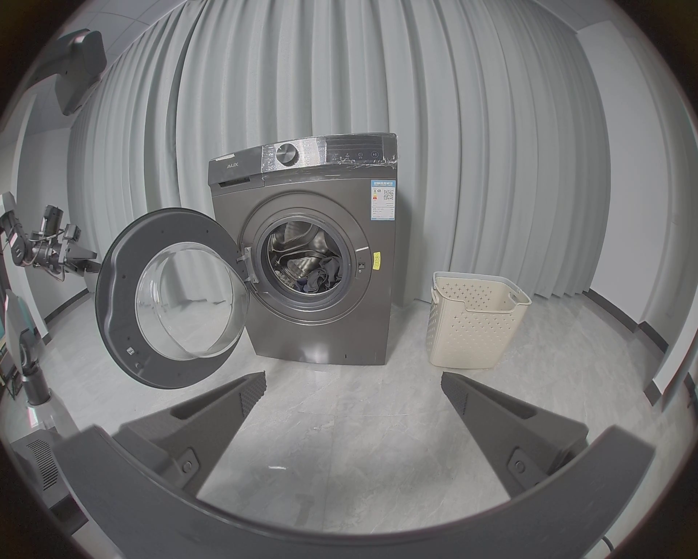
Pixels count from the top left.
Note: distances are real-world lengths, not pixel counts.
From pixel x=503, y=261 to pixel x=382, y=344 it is 1023 mm.
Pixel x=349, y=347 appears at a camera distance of 720 mm.
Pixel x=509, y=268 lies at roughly 1051 mm from the camera.
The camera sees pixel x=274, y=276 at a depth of 688 mm.
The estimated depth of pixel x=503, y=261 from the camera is 1036 mm.
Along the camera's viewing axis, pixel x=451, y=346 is 674 mm out.
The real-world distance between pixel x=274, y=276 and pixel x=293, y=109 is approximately 857 mm.
